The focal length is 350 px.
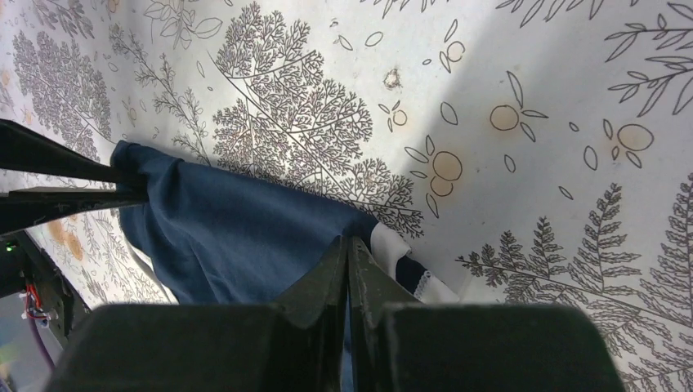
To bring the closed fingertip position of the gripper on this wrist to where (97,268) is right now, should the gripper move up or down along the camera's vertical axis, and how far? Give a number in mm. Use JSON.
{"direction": "down", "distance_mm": 44}

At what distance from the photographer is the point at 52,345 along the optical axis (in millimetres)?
446

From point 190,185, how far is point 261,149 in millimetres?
57

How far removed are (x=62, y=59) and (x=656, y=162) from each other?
0.346 meters

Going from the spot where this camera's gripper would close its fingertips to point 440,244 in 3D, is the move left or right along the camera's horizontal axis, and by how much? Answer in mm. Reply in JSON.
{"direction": "right", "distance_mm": 35}

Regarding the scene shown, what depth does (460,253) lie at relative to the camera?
13.0cm

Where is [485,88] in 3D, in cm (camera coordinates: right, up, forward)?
(4.3, 3.5, 11.2)

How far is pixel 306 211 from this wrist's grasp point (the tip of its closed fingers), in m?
0.025

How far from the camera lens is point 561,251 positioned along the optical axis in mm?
112

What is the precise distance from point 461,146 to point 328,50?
0.064 meters

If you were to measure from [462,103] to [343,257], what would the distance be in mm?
65

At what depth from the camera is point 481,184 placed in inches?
4.71

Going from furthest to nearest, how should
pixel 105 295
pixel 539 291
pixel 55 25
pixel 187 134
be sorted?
pixel 105 295, pixel 55 25, pixel 187 134, pixel 539 291

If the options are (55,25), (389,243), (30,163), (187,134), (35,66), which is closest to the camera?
(389,243)

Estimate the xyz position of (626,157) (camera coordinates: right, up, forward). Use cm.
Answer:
(7.7, 1.2, 9.7)

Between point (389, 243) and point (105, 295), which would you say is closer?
point (389, 243)

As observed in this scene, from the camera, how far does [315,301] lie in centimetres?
8.0

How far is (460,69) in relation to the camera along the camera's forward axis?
0.374 feet

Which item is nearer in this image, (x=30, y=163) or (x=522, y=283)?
(x=522, y=283)

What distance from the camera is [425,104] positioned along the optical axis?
12.3cm

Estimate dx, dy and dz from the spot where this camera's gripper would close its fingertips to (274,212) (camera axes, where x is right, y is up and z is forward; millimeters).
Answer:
(-36, 12, 21)

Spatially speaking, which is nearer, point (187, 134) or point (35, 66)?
point (187, 134)

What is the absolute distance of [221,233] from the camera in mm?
186

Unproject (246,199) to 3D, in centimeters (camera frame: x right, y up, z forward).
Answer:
(-5.2, 0.0, 17.8)

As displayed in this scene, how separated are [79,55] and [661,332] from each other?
34.0 cm

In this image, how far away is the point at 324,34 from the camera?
137 millimetres

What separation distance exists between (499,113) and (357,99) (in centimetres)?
5.2
